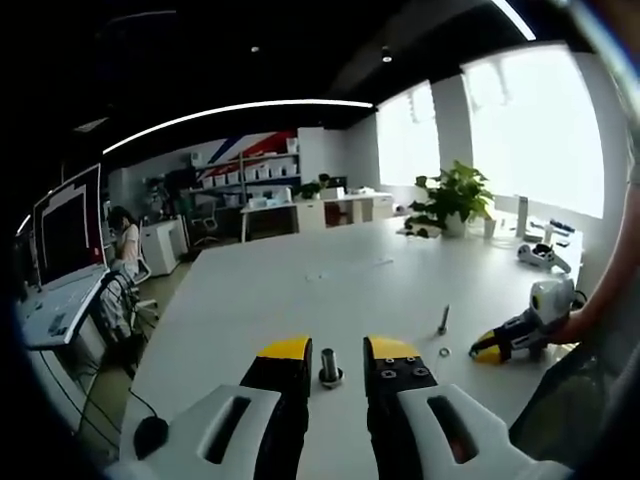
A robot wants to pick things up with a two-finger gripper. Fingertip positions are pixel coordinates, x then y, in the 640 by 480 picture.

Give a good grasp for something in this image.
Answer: [[315, 369], [344, 366]]

